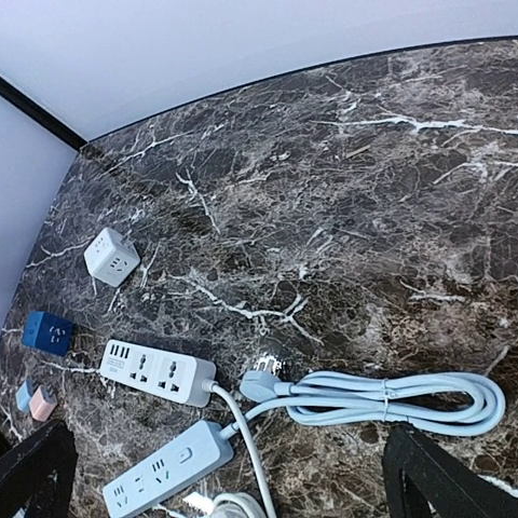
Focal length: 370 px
### How about the white socket block @ (111,256), does it exceed 0.1m across?
No

### Is the white power strip @ (173,377) farther from the camera than the white socket block @ (111,256), or is it the other way around?
The white socket block, it's more distant.

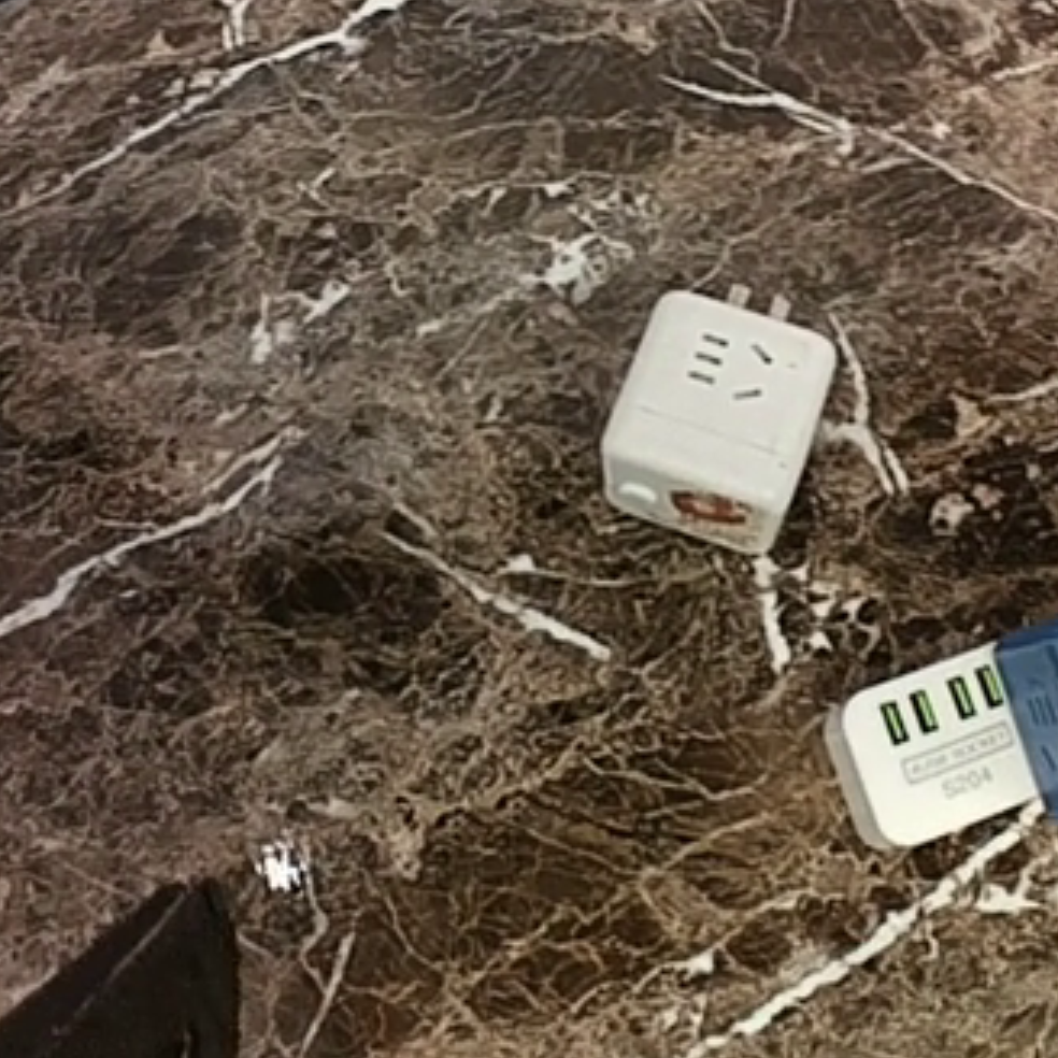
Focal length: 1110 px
### How about the white cube adapter @ (717,408), does it exceed 0.08m across?
No

